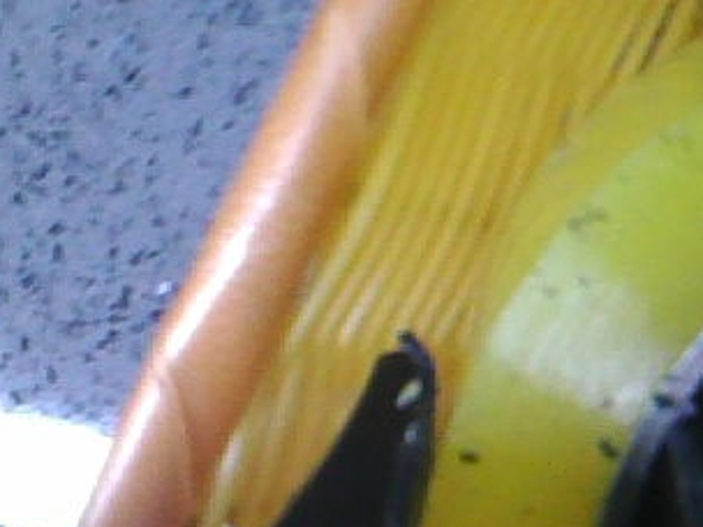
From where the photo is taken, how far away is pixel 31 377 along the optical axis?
0.710 ft

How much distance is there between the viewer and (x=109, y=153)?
0.214m

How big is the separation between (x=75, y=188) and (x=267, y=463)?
80 mm

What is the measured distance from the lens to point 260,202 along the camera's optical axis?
145 mm

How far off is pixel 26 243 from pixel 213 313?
0.081m

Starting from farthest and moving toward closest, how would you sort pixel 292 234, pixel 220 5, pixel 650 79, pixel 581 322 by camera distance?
pixel 220 5
pixel 292 234
pixel 650 79
pixel 581 322

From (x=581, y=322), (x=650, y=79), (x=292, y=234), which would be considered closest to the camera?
(x=581, y=322)

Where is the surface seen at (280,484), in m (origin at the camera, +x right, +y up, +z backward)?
(-0.009, -0.029, -0.160)

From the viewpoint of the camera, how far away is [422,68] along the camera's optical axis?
151 mm

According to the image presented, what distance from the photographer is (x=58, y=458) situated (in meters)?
0.216

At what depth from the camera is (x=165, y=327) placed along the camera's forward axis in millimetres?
150

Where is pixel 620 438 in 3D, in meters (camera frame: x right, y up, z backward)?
(0.021, -0.014, -0.090)

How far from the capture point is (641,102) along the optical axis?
10.4 centimetres

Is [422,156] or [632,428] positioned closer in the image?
[632,428]

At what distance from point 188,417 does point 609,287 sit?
0.253ft

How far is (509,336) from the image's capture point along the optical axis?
0.287 feet

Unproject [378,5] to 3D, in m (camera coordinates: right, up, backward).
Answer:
(0.003, 0.032, -0.141)

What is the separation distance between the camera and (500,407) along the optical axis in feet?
0.291

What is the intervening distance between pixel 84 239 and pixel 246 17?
0.050 m

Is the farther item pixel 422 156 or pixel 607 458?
pixel 422 156

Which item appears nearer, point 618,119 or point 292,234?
point 618,119

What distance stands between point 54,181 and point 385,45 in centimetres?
9.3
